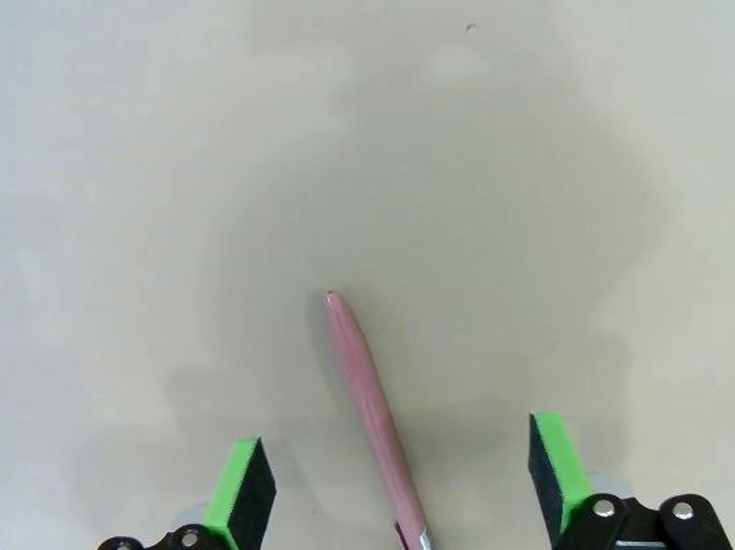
In this image, the depth of pixel (461, 198) is roughly 13.1 centimeters.
Ranking pixel (245, 53) and the brownish-pink pen near (377, 434) by depth, the farther comes out as the brownish-pink pen near (377, 434).
Seen from the camera, pixel (384, 302) lies at a depth of 14.4 centimeters.
Relative to the camera, pixel (353, 152) sits at a depth of 12.9 centimeters.
Looking through the camera, pixel (543, 251) is about 13.4 centimeters away.
From the look of it, pixel (469, 296) is 14.0 centimeters from the camera.
The segment joining pixel (461, 198) and the brownish-pink pen near (377, 434) has a length of 8.0 centimeters.
Seen from the camera, pixel (659, 189) lies at a depth of 12.3 centimeters.
